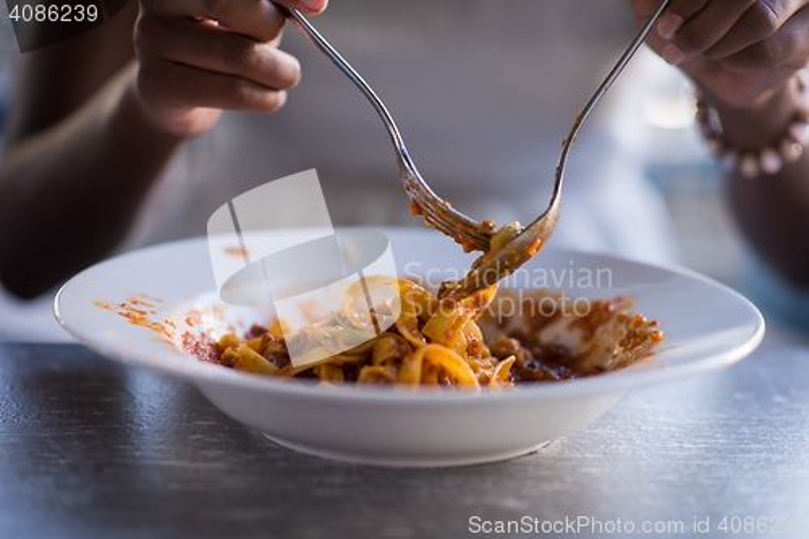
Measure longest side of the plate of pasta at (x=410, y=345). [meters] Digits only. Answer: 0.257
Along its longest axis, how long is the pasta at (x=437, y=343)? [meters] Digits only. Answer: 0.169
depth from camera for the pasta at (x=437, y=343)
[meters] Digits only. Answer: 0.319
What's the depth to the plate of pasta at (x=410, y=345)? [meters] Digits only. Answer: 0.318
